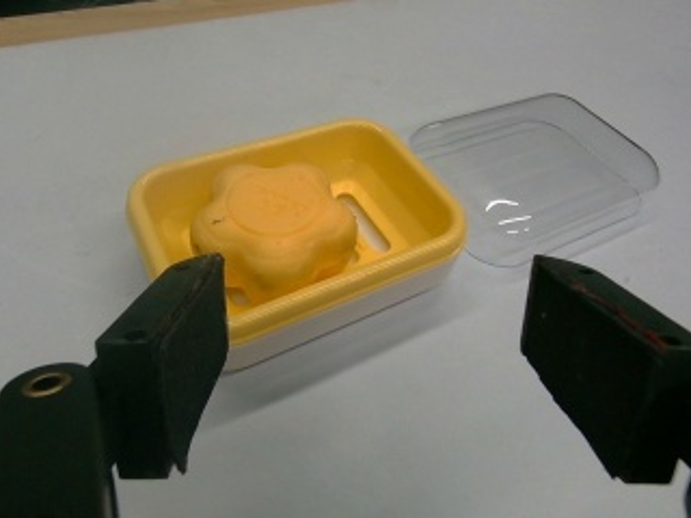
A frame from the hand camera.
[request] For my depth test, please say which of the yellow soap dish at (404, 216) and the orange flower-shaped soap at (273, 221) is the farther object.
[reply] the yellow soap dish
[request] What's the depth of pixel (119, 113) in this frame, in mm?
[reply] 276 millimetres
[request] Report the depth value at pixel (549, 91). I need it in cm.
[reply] 34.9 centimetres
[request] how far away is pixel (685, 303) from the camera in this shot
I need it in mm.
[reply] 236 millimetres
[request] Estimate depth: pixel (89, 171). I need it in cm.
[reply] 24.2 centimetres
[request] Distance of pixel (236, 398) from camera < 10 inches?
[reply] yep
